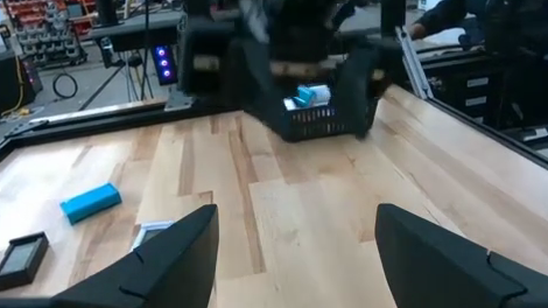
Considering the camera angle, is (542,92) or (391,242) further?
(542,92)

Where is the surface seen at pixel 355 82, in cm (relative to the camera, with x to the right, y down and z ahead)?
(6.4, -5.7, 30.2)

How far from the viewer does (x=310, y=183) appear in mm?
445

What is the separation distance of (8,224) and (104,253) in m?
0.164

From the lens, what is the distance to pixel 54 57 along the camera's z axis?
4050 millimetres

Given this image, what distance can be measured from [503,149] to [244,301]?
14.34 inches

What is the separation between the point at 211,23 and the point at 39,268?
0.289 m

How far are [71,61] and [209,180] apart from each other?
4349mm

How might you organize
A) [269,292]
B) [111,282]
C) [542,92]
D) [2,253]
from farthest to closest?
[542,92] → [2,253] → [269,292] → [111,282]

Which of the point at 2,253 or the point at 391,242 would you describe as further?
the point at 2,253

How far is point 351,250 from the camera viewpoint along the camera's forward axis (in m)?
0.335

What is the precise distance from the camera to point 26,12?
3.852 m

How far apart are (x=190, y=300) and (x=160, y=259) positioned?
1.4cm

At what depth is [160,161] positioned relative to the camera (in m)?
0.549

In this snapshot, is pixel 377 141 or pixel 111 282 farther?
pixel 377 141

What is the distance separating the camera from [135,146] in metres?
0.612

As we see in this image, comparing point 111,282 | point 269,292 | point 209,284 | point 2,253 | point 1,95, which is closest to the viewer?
point 111,282

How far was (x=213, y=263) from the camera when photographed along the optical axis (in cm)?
9.7

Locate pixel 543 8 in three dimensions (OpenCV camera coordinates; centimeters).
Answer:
(52.6, -28.3, 73.8)

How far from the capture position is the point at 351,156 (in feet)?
1.617

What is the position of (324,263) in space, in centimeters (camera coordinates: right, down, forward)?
(4.3, 9.3, 32.4)

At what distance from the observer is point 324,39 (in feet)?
1.051

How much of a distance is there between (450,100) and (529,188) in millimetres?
420
